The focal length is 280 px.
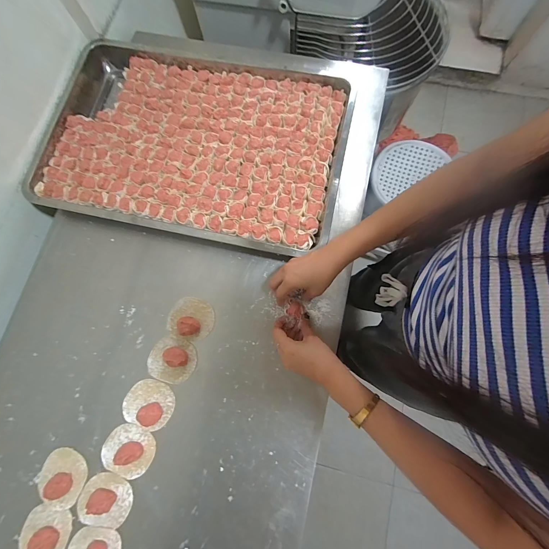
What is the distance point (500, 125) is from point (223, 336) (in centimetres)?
179.3

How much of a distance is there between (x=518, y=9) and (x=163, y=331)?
195.4 centimetres

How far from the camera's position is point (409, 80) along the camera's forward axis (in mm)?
771

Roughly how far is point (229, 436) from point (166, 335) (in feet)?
0.67

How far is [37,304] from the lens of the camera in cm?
52.4

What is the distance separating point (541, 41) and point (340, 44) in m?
1.10

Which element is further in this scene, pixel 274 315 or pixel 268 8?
pixel 268 8

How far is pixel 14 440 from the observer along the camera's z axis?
0.48 metres

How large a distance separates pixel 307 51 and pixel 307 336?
0.82m

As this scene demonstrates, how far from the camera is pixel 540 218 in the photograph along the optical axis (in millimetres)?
166

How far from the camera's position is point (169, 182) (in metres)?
0.53

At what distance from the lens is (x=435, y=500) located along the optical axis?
29.8 centimetres

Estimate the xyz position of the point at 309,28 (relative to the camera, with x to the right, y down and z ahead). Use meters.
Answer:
(0.094, -0.650, 0.714)

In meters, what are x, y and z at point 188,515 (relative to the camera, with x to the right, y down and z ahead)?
(-0.137, 0.381, 0.444)

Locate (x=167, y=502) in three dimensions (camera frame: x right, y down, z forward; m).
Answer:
(-0.172, 0.367, 0.452)

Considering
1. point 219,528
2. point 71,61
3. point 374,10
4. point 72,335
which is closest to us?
point 219,528

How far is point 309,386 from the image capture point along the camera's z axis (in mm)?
469

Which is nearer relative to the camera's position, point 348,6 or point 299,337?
point 299,337

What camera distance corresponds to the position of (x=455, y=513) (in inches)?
11.20

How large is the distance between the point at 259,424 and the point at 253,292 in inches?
8.81

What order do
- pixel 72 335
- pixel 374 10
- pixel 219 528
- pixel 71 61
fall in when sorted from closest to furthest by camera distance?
pixel 219 528, pixel 72 335, pixel 71 61, pixel 374 10

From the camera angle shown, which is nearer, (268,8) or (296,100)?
(296,100)

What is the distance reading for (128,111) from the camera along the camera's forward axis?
0.57 m
